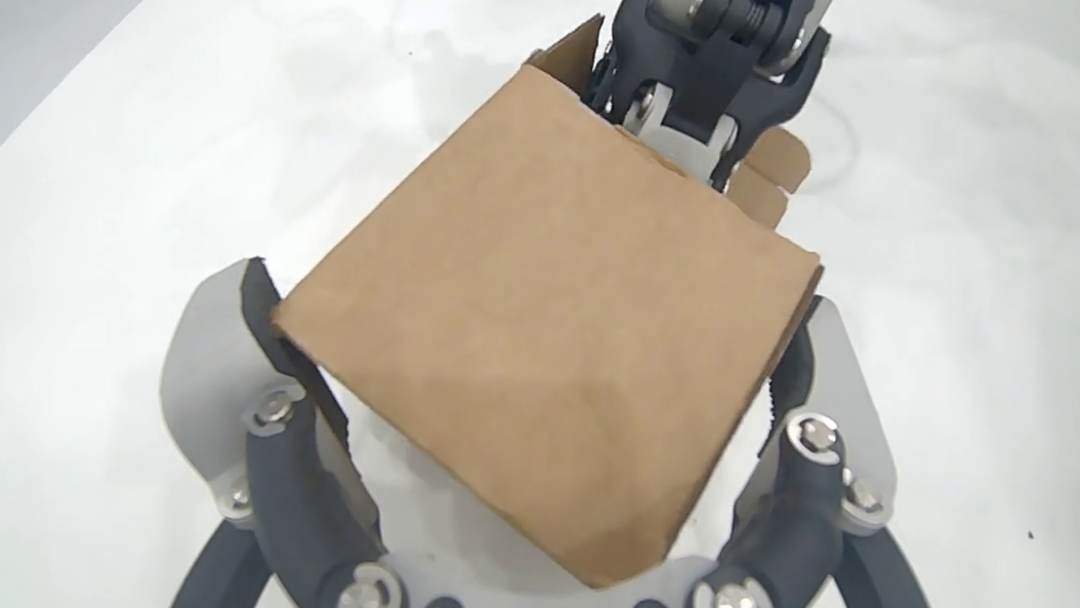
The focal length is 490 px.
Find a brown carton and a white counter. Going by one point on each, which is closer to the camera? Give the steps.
Brown carton: pixel (549, 240), depth ≈ 9.9 cm
White counter: pixel (969, 343), depth ≈ 19.9 cm
Comparison: 9.9 < 19.9
Answer: brown carton
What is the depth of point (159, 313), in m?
0.162
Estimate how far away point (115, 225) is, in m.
0.174
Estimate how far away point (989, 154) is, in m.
0.255
